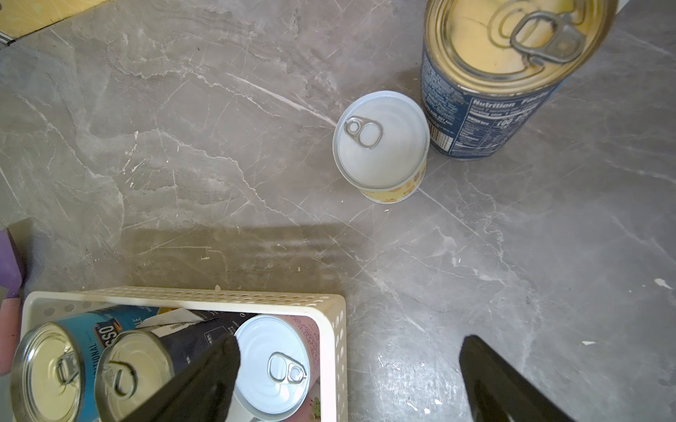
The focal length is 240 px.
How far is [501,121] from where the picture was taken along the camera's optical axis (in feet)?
0.479

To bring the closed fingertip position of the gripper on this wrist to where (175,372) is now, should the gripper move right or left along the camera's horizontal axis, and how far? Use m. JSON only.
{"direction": "left", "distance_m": 0.116}

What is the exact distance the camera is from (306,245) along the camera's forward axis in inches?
10.28

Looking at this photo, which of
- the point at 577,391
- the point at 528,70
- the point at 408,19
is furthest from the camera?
the point at 408,19

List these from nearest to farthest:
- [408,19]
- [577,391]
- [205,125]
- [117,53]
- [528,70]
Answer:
[528,70] → [577,391] → [408,19] → [205,125] → [117,53]

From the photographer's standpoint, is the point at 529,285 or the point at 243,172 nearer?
the point at 529,285

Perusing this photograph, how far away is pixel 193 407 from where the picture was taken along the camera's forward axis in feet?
0.247

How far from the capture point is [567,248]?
20.1 centimetres

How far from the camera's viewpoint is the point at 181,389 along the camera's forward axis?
0.069 metres

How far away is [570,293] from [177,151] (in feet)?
1.495

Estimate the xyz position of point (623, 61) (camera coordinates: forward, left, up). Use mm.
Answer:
(203, -239, 121)

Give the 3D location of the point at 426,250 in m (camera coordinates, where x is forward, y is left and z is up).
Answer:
(0.229, -0.080, -0.034)

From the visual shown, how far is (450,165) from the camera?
9.11 inches

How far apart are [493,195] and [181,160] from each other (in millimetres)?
374

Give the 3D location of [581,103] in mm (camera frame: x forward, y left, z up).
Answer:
(208, -208, 89)

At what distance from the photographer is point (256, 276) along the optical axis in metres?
0.273

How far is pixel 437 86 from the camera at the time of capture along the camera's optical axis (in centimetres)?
14.9

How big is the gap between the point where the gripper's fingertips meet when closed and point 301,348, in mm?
109

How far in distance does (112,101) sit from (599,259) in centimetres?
62.4

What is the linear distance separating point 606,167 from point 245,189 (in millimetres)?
351

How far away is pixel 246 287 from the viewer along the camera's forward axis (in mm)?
275

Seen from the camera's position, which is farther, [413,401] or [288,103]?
[288,103]

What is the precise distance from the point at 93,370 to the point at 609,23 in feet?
1.244

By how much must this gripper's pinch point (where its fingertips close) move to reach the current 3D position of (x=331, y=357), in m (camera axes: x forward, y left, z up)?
(0.065, 0.009, -0.041)

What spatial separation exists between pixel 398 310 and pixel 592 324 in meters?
0.153

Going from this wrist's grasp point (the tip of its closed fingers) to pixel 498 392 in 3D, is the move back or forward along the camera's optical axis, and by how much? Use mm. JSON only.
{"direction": "back", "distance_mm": 24}

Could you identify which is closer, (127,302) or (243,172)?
(127,302)
